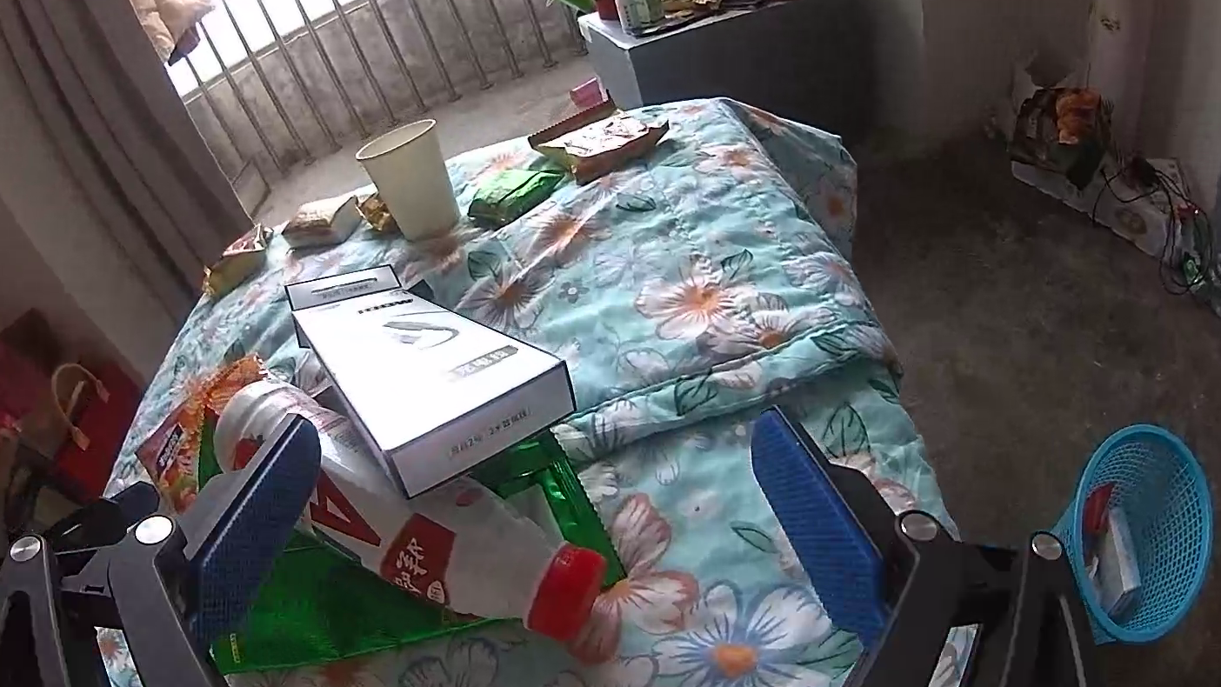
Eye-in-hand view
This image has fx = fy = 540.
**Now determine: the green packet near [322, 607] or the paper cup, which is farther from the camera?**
the paper cup

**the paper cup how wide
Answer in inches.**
2.3in

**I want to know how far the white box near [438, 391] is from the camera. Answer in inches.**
8.1in

